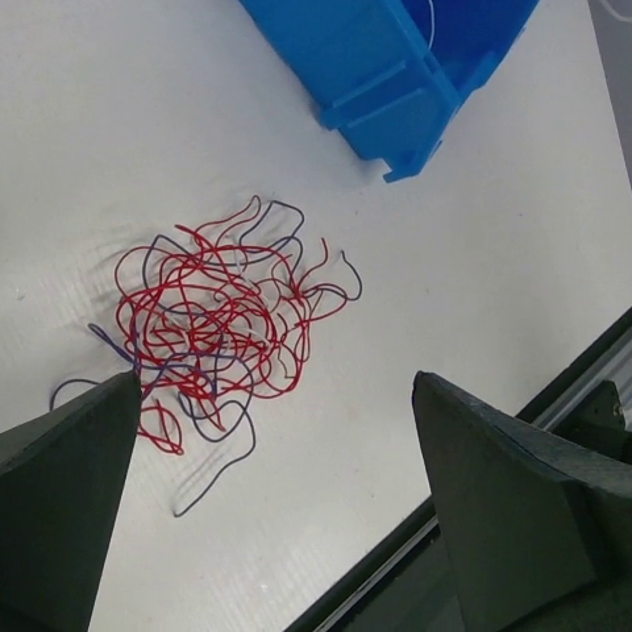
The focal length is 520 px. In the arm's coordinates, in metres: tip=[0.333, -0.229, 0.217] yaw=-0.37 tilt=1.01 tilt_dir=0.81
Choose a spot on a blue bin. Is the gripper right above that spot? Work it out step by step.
Blue bin: pixel (383, 67)
Spot straight below the gripper: (111, 355)
Error right in the image ≈ 0.145 m
Error up in the image ≈ 0.181 m
Image right, in the arm's axes = (cos(yaw), sin(yaw)) = (cos(-0.37), sin(-0.37)) = (0.932, -0.362)
Image up, in the arm's axes = (-sin(yaw), cos(yaw)) = (0.362, 0.932)
Move = error right × image right + error up × image up = 0.145 × (0.932, -0.362) + 0.181 × (0.362, 0.932) = (0.201, 0.116) m
Target = tip + move = (0.333, -0.229) + (0.201, 0.116) = (0.534, -0.113) m
Length of the move = √(0.201² + 0.116²) = 0.232 m
Lined up (within 0.02 m)? 0.232 ≥ 0.02, so no
